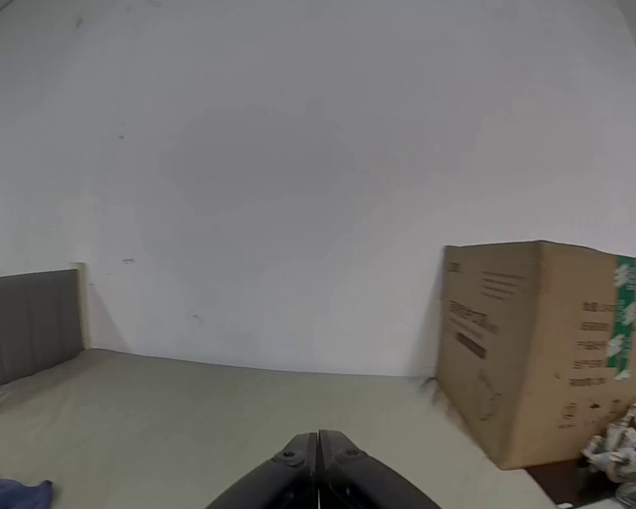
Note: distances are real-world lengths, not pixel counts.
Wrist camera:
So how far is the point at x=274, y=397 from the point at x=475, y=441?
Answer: 58.9 cm
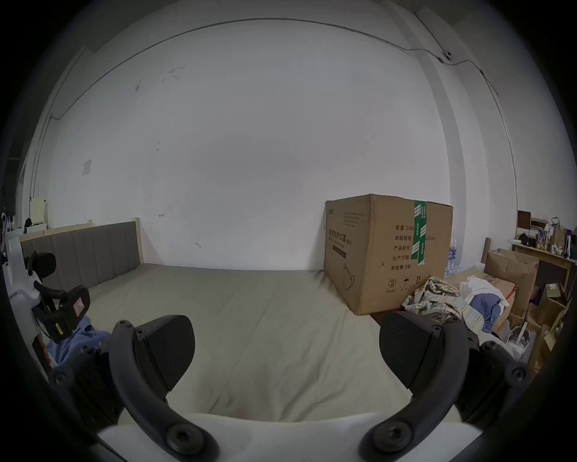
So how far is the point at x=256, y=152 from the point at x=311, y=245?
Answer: 76.3 cm
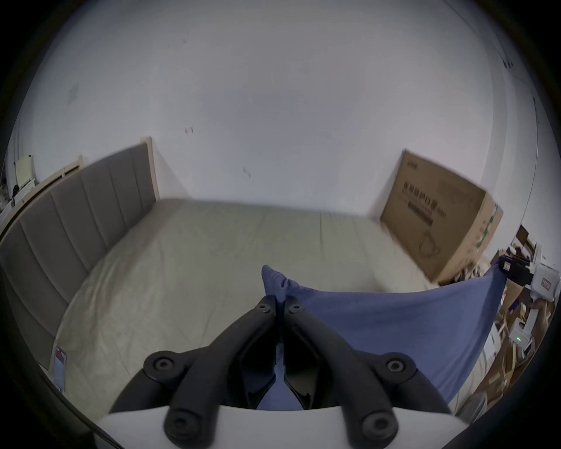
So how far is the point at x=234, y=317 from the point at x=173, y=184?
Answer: 87.2 cm
